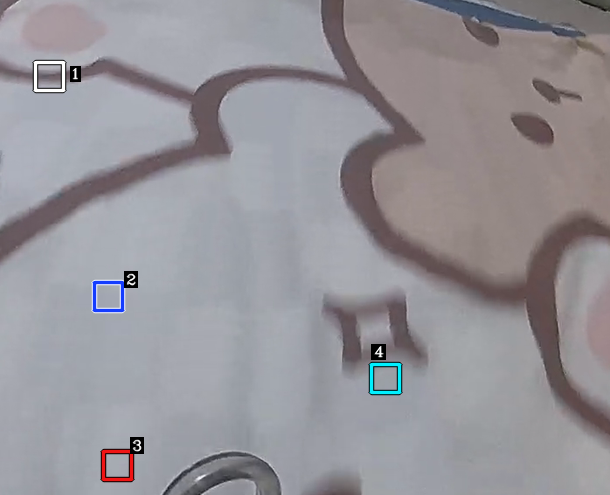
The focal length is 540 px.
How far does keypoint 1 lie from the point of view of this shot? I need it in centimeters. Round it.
About 22 centimetres.
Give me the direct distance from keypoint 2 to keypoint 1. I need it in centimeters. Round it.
About 13 centimetres.
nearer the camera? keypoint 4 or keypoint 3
Keypoint 3.
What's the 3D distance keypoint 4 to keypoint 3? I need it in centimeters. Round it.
About 7 centimetres.
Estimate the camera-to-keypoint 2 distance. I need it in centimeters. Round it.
About 14 centimetres.
